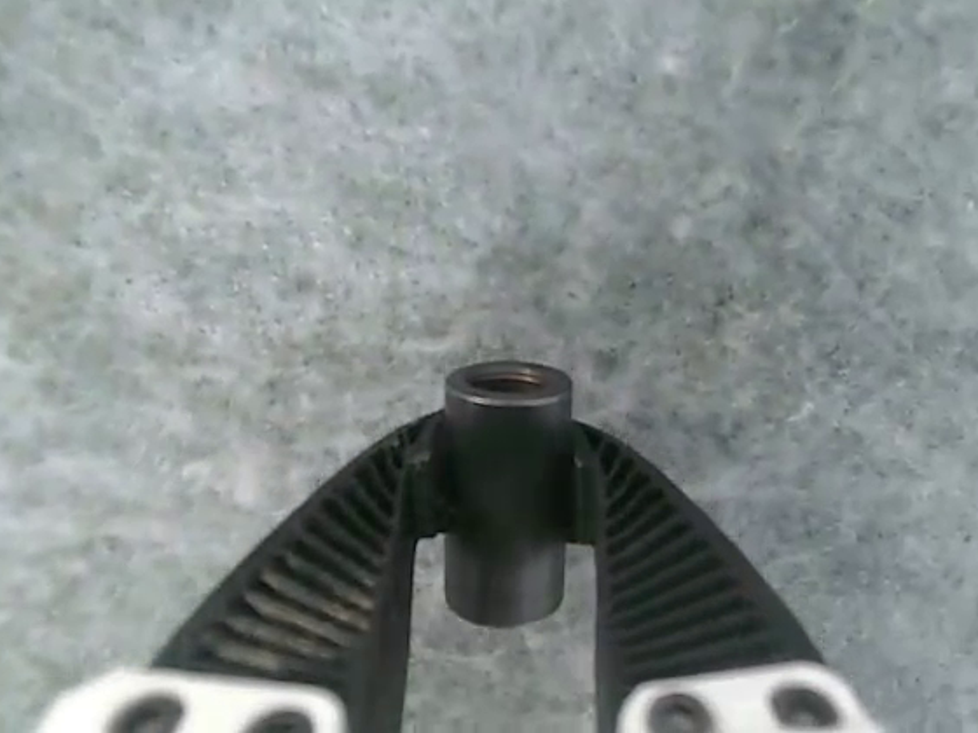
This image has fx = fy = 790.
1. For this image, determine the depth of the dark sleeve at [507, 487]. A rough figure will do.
That's 11 cm.
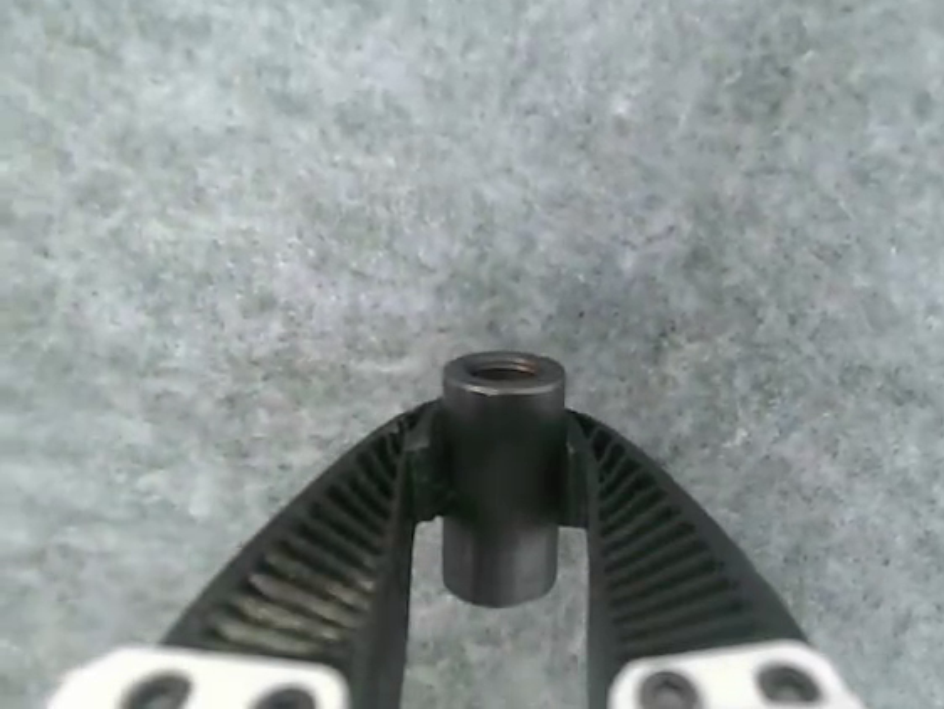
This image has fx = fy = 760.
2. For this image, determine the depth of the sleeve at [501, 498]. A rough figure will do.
That's 11 cm.
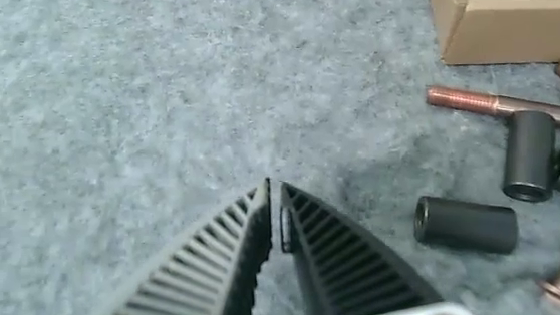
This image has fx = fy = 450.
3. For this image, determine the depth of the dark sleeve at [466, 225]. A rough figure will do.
That's 16 cm.
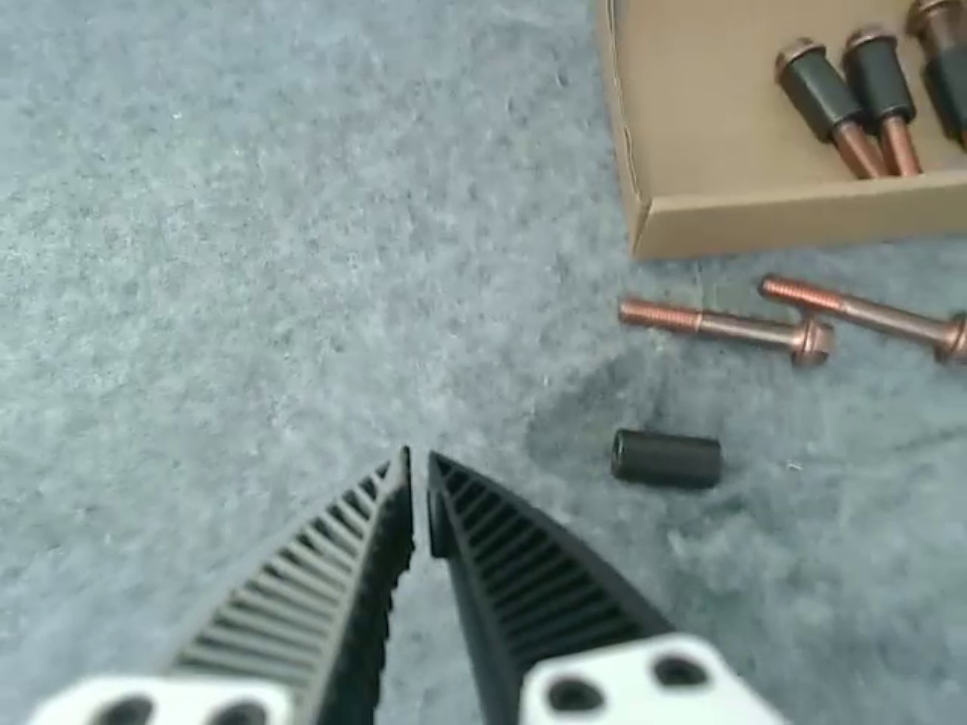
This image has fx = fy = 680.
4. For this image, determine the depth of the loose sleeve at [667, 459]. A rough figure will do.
That's 21 cm.
